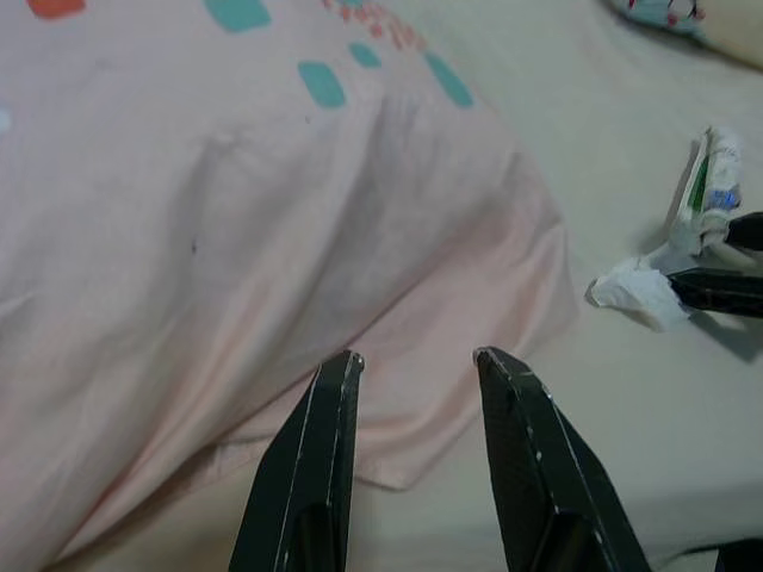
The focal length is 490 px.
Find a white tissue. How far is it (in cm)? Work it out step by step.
Location: (634, 286)
Endpoints: (614, 268), (656, 329)
Span in pixels = √((656 - 614)² + (329 - 268)²) = 74 px
True span ≈ 4.8 cm
Depth = focal length × true span / span in pixels = 490 × 4.8 / 74 = 31.8 cm
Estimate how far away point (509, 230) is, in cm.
28.4
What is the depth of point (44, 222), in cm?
14.9
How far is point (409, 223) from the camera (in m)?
0.242
